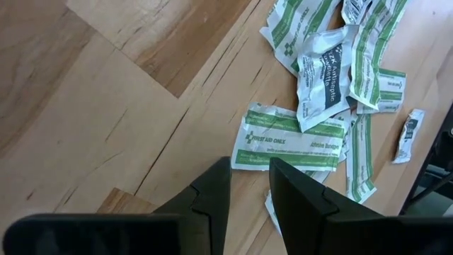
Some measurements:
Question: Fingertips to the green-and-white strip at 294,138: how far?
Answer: approximately 1.7 inches

